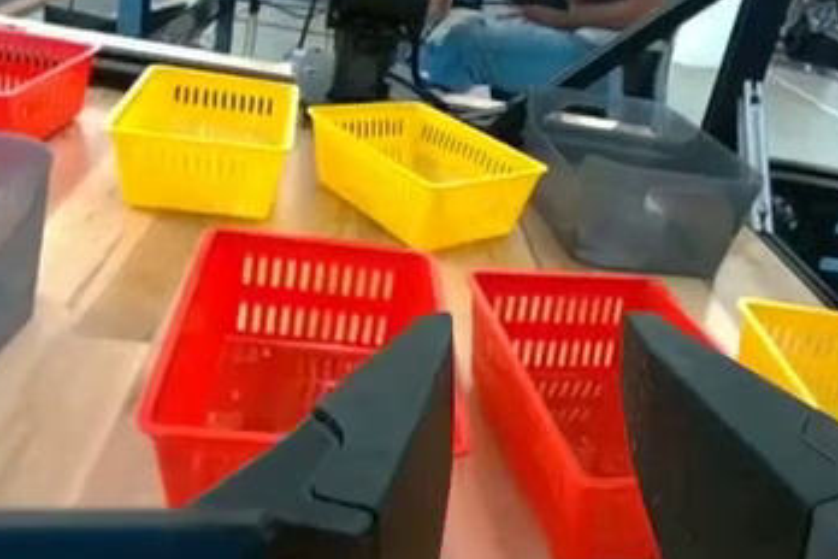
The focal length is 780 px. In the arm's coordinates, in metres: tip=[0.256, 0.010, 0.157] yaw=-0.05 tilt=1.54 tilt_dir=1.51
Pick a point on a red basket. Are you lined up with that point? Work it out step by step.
Red basket: at (547, 314)
Spot straight below the gripper: below the image
Offset right in the image: about 0.057 m
Offset up in the image: about 0.275 m
Image right, in the arm's axes = (cos(yaw), sin(yaw)) = (cos(-0.05), sin(-0.05)) = (0.999, -0.050)
Image up, in the arm's axes = (-sin(yaw), cos(yaw)) = (0.050, 0.999)
Move = offset right * image right + offset up * image up = 0.057 * (0.999, -0.050) + 0.275 * (0.050, 0.999) = (0.071, 0.272) m
Target = tip + move = (0.256, 0.010) + (0.071, 0.272) = (0.327, 0.282) m
Length of the move = sqrt(0.071^2 + 0.272^2) = 0.281 m
Lined up (within 0.02 m)? 0.281 >= 0.02, so no
